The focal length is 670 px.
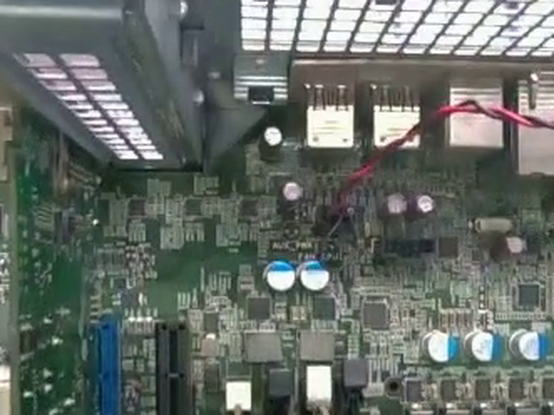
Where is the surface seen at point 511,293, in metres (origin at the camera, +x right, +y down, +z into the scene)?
(0.069, 0.025, 0.192)

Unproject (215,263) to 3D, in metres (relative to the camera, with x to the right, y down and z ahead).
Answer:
(-0.018, 0.016, 0.190)

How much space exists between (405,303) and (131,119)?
3.80 inches

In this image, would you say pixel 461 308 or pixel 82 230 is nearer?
pixel 82 230

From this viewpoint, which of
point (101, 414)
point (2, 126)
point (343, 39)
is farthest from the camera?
point (101, 414)

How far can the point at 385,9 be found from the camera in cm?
13.5

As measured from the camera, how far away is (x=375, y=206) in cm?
19.2

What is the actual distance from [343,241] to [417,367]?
42 millimetres

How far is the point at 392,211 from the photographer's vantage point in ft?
0.60

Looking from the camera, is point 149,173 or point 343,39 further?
point 149,173

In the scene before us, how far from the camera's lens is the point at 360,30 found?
146 mm

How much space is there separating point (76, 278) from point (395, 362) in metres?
0.09

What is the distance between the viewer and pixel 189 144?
16.7cm

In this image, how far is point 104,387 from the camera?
0.579 ft

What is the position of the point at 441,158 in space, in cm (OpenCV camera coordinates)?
(4.5, -1.3, 18.2)

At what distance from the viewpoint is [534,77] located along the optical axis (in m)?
0.17

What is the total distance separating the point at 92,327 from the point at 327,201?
0.241ft

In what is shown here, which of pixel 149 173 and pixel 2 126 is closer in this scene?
pixel 2 126

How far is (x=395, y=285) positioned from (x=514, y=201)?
4.3cm

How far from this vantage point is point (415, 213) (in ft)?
0.61

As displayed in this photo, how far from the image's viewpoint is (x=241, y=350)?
7.35 inches

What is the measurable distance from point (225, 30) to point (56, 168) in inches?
1.80

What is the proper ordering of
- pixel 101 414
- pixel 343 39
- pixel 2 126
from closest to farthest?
pixel 2 126, pixel 343 39, pixel 101 414
